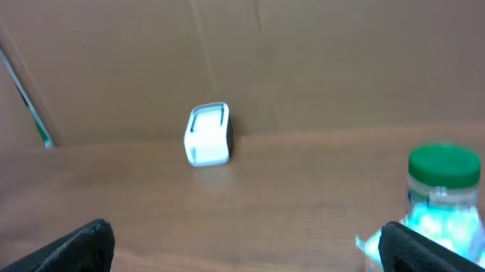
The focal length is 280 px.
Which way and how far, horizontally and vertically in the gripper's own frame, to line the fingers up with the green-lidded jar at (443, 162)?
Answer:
Move the gripper 207 mm right and 80 mm down.
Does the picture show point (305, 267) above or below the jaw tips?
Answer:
In the picture, point (305, 267) is below the jaw tips.
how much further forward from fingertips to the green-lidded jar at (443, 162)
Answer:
184 mm or so.
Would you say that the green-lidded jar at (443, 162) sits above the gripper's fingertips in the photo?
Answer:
Yes.
